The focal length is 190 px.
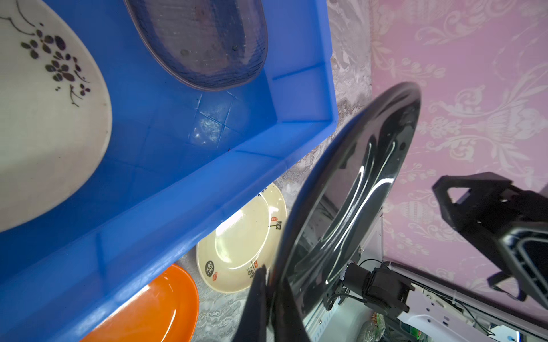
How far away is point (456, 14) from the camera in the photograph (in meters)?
0.42

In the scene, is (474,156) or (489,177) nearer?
(489,177)

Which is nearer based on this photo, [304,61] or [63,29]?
[63,29]

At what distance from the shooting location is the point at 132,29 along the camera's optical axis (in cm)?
16.5

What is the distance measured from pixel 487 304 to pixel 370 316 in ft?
1.20

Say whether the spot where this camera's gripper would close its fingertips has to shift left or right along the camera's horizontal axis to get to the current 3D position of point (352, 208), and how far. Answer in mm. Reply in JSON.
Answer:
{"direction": "right", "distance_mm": 69}

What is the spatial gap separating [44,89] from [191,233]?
0.442ft

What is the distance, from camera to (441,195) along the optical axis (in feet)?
0.60

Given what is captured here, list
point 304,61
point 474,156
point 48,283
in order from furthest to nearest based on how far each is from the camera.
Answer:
point 474,156, point 304,61, point 48,283

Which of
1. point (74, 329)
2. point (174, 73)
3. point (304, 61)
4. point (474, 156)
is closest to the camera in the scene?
point (74, 329)

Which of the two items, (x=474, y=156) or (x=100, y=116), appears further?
(x=474, y=156)

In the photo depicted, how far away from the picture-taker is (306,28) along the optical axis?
203mm

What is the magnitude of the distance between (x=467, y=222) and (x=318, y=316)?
398mm

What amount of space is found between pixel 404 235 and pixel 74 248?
877 mm

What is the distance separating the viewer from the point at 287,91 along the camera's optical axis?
10.06 inches

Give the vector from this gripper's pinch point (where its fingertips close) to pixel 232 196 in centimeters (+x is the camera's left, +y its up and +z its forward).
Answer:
(3.0, 3.0, 5.9)

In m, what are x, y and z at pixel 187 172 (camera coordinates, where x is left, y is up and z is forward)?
(0.094, -0.005, 0.213)

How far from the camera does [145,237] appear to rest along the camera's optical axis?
136 mm

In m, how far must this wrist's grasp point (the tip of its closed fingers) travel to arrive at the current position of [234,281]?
0.21

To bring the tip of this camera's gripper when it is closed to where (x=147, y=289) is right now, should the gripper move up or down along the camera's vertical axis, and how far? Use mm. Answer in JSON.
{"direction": "down", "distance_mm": 68}

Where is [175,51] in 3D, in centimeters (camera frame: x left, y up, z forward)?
(9.2, 10.3, 18.2)

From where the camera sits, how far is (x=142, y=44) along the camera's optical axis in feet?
0.56

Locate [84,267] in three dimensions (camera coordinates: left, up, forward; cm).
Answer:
(12.3, -6.1, 12.6)

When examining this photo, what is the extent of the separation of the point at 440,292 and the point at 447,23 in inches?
30.56

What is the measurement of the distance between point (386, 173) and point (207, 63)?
0.20 meters

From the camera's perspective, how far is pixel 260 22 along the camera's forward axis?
228mm

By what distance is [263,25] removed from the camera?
229 millimetres
